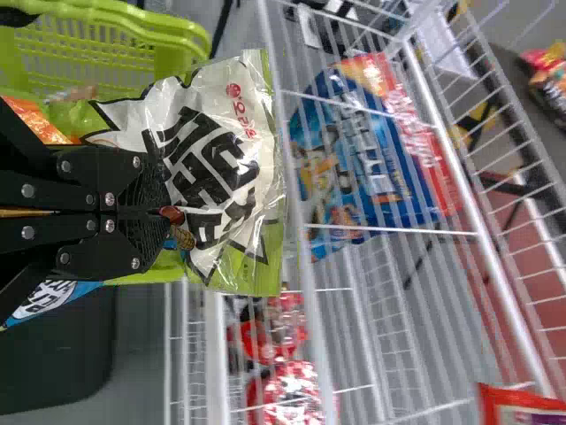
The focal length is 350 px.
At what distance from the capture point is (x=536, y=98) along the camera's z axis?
3.764 ft

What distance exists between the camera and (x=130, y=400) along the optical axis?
0.97 meters

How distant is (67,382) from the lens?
650 mm

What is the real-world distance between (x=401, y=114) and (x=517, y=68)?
103.7 cm

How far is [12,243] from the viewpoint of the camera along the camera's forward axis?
90mm

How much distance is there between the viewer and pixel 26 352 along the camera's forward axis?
636mm

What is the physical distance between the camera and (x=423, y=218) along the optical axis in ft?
1.45

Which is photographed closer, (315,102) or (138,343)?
(315,102)

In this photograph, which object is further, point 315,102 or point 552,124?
point 552,124

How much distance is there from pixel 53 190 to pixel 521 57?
61.83 inches

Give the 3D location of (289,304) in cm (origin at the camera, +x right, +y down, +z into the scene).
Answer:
(0.5, 17.1, 63.6)

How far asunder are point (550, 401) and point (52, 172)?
14.58 inches

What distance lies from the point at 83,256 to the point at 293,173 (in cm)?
22.8

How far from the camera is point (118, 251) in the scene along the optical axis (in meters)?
0.14

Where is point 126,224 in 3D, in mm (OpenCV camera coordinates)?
(-65, 6, 142)

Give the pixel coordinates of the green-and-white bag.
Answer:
[225, 133]

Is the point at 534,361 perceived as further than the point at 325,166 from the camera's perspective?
No

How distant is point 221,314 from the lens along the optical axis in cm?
50.9
